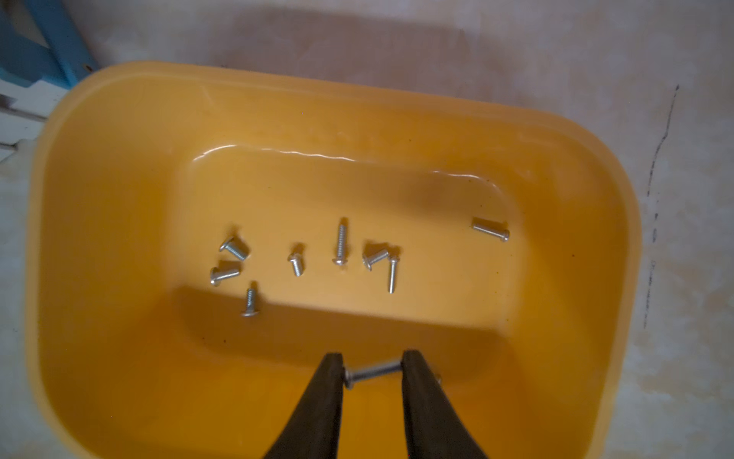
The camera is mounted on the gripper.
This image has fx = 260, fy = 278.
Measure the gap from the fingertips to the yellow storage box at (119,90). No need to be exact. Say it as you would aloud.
one hundred forty-four millimetres

